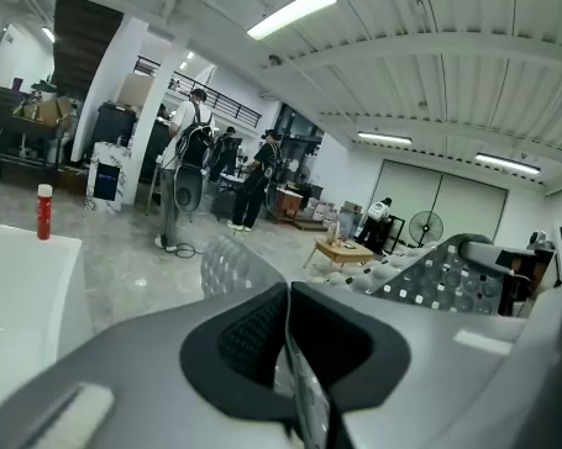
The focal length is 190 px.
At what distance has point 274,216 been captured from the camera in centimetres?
442.4

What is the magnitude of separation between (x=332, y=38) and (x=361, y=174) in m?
3.87

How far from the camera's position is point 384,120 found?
3011 millimetres

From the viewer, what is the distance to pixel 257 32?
1386 mm

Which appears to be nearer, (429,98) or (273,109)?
(429,98)

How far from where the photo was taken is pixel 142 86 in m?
2.59

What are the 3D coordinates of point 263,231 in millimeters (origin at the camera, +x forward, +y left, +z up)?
(3488, 323, -130)

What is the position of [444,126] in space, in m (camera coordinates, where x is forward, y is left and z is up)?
(2.246, -2.812, 1.579)

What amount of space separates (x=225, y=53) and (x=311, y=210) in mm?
4503

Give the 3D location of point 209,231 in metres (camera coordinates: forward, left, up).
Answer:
(2.638, 1.035, -0.115)

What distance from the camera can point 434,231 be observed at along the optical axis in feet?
11.46

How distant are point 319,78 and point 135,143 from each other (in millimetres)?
3071

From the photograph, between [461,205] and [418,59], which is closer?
[418,59]

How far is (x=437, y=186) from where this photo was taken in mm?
3775

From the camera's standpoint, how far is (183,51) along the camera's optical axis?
179.6cm

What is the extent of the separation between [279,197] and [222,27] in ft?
11.14

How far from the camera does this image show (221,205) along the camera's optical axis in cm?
350.1

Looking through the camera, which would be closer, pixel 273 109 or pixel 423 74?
pixel 423 74

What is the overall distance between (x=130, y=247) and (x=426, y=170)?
585.9 cm

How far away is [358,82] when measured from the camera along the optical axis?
7.299ft

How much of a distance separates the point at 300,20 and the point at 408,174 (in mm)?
4389

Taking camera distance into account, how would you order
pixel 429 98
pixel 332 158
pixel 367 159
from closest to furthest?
pixel 429 98 < pixel 367 159 < pixel 332 158

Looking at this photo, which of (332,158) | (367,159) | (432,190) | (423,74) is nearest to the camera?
(423,74)
